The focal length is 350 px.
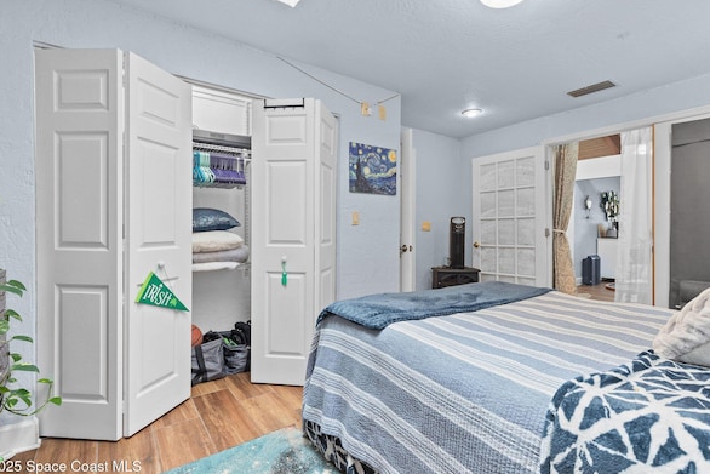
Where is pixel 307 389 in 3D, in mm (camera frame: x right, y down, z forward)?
(-232, 745, 1724)

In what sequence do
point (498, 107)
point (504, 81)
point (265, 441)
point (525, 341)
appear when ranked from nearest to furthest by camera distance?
point (525, 341) → point (265, 441) → point (504, 81) → point (498, 107)

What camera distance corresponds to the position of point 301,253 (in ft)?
8.41

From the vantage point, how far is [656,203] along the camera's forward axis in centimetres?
338

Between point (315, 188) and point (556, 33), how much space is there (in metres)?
2.04

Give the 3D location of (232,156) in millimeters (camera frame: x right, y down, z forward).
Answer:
(-942, -616, 2693)

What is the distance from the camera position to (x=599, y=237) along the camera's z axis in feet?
25.4

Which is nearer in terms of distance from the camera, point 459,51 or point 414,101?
point 459,51

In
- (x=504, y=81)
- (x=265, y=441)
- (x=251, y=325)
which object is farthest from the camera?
(x=504, y=81)

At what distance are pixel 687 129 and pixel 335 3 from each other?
338 centimetres

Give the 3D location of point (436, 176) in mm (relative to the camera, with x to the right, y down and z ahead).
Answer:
(1182, -874, 4965)

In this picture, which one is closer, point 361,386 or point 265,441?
point 361,386

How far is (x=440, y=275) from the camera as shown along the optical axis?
443 centimetres

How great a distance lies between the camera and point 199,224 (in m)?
2.53

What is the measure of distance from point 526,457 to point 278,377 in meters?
2.05

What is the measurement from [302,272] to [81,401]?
4.57 feet

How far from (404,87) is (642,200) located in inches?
111

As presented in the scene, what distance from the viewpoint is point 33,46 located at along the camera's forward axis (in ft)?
6.38

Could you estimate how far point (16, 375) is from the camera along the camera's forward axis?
6.22 feet

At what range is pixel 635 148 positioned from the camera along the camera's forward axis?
378cm

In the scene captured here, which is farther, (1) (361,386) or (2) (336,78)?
(2) (336,78)

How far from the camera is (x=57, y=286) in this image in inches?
74.9

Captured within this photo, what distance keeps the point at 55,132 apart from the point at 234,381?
75.2 inches
